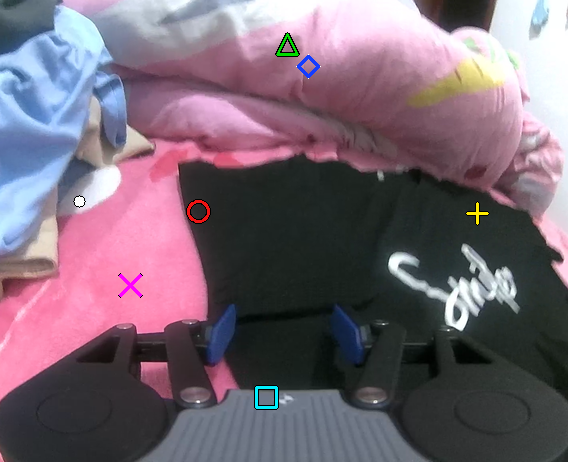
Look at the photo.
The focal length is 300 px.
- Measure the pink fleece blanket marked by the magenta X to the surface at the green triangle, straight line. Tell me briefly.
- They're about 31.0 centimeters apart.
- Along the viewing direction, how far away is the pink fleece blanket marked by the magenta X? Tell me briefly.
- 16.6 centimeters, roughly.
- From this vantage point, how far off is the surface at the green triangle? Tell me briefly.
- Somewhere near 31.0 centimeters.
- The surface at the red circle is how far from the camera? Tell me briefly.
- Estimated at 23.3 centimeters.
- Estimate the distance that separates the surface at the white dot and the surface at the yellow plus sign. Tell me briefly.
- Looks like 50.6 centimeters.
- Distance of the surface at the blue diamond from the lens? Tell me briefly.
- The surface at the blue diamond sits about 32.9 centimeters away.
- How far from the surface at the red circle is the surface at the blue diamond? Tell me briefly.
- Roughly 23.3 centimeters in a straight line.
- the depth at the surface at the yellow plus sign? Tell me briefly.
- Close to 38.7 centimeters.
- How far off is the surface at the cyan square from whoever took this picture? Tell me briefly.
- Its depth is about 6.2 centimeters.
